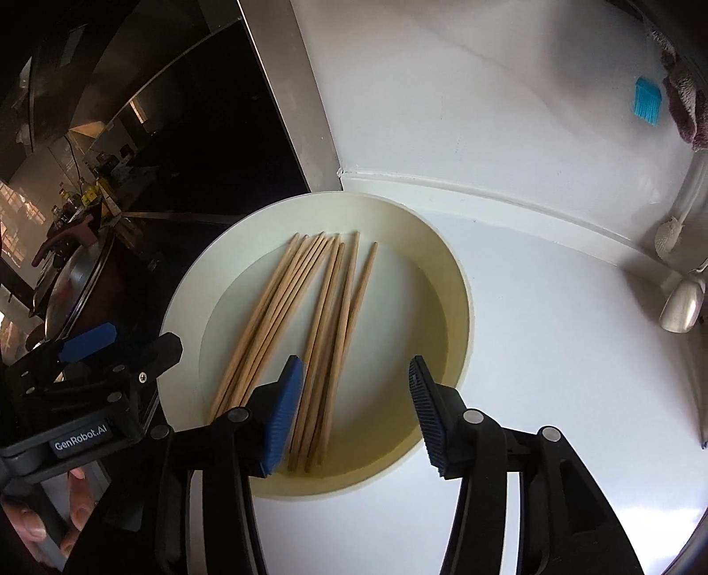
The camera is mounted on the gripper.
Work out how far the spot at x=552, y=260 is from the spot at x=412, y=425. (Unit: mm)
260 mm
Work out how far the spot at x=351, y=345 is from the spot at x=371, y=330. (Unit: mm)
22 mm
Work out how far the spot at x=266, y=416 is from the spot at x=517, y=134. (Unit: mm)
321 mm
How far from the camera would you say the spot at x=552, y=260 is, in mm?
270 mm
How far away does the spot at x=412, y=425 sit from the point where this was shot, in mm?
196 mm
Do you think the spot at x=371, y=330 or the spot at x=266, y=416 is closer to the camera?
The spot at x=266, y=416
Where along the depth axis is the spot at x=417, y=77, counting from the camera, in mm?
204 mm
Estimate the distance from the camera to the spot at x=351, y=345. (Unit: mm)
243 mm
